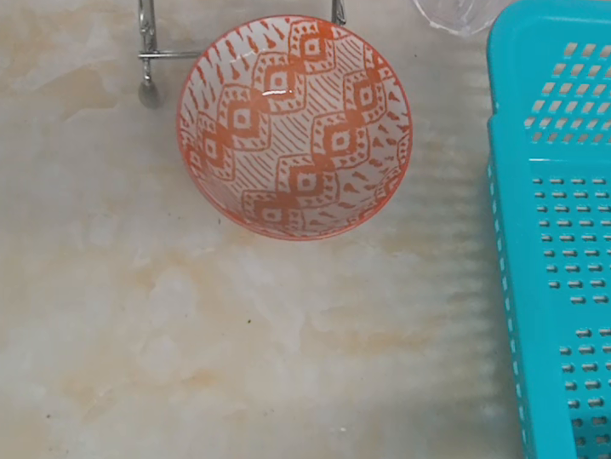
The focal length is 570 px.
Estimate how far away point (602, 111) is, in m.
0.340
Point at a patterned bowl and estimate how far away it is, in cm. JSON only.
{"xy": [293, 113], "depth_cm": 33.1}
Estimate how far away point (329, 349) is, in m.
0.303
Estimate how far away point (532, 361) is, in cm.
21.7
